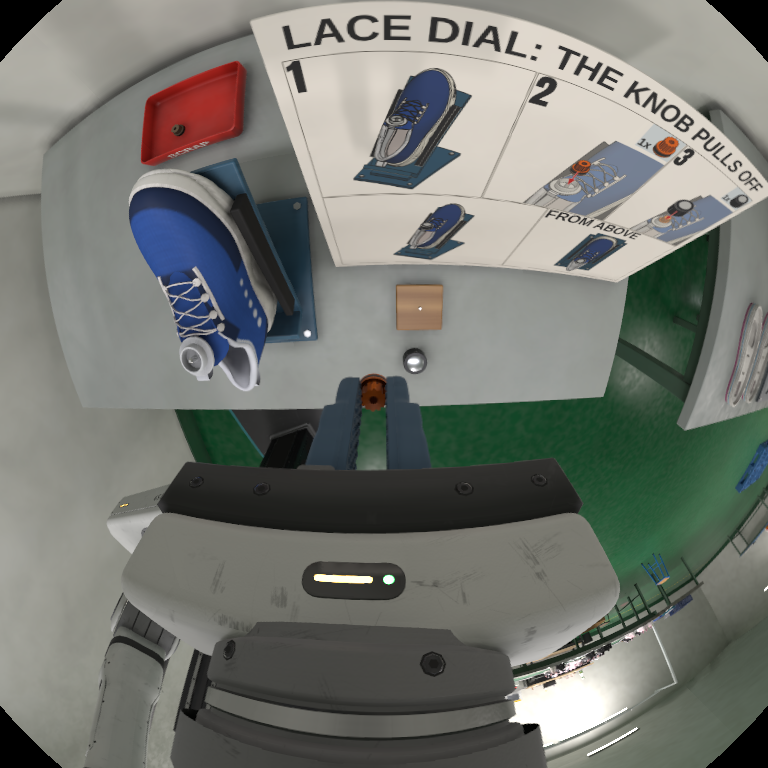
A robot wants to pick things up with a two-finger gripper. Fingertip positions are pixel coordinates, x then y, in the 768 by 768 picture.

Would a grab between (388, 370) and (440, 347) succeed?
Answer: Yes

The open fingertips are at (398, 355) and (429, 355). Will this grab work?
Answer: Yes

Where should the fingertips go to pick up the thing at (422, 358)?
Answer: [[395, 363], [432, 353]]

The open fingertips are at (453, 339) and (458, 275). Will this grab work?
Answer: No

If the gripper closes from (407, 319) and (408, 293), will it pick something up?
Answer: No

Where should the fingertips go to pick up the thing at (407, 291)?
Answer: [[415, 335], [423, 276]]

